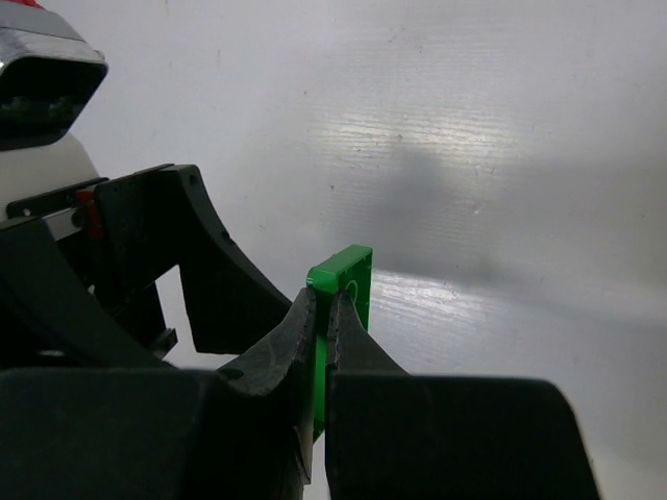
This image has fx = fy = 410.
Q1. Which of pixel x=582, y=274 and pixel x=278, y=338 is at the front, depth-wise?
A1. Pixel x=278, y=338.

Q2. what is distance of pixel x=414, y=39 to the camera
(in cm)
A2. 26.2 cm.

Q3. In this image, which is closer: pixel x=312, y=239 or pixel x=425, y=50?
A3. Pixel x=425, y=50.

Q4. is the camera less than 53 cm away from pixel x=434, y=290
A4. Yes.

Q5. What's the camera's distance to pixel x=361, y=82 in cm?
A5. 28.4 cm.

